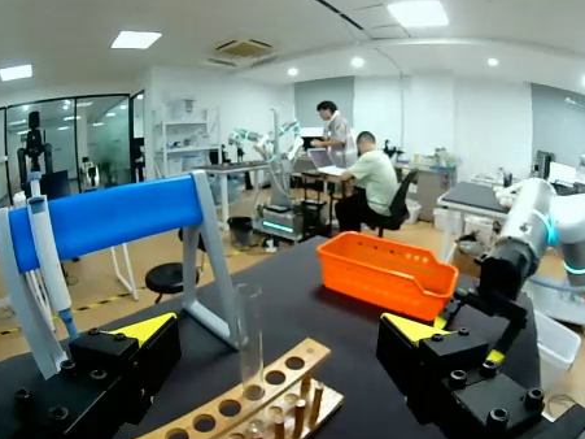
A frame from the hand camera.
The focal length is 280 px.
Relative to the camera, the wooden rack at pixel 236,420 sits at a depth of 0.20m.
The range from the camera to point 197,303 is 0.49m.
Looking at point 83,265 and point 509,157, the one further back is point 509,157.
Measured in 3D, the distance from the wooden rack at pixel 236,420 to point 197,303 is 0.32m.
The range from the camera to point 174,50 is 3.41m.
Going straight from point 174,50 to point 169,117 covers 1.20m.
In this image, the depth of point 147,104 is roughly 4.16m.
